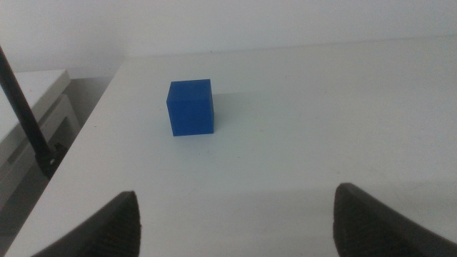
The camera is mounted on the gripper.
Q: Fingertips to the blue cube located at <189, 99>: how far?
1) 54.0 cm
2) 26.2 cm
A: 2
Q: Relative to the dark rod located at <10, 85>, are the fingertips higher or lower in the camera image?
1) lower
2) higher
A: 1
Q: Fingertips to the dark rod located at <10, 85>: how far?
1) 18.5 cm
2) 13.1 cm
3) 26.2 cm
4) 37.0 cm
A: 4
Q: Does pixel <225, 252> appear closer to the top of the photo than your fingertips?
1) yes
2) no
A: 2
